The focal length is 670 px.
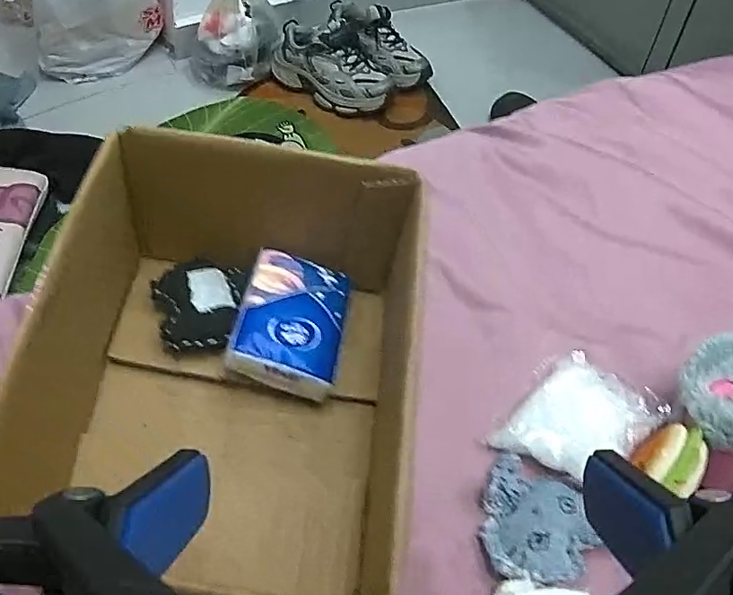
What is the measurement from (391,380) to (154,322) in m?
0.136

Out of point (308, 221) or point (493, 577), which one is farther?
point (308, 221)

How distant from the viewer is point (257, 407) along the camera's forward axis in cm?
32.2

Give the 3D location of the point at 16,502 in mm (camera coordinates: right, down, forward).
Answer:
(-138, 79, 227)

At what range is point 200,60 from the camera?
3.880 feet

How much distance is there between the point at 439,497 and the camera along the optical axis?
0.305 meters

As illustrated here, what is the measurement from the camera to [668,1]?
120.8 centimetres

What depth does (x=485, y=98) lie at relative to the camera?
1.270 meters

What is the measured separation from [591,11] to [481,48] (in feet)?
1.010

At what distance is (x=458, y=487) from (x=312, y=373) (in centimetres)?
8.8

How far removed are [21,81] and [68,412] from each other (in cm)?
117.3

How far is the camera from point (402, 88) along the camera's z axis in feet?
3.957

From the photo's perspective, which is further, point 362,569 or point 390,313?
point 390,313

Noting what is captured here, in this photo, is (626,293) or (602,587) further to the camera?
(626,293)

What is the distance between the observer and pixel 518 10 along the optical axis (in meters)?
1.523

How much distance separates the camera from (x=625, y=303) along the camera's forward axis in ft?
1.248

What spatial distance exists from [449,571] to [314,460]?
8.2 cm

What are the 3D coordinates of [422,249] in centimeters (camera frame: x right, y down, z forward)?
(2.3, -1.9, 27.3)

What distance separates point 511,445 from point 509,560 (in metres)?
0.059

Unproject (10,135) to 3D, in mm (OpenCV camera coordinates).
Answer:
(-595, -267, 977)

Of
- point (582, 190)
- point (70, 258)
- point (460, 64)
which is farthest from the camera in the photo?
point (460, 64)

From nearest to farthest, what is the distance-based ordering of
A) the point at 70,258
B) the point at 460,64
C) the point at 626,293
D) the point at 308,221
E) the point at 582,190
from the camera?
the point at 70,258 → the point at 308,221 → the point at 626,293 → the point at 582,190 → the point at 460,64

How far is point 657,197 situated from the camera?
0.429 meters
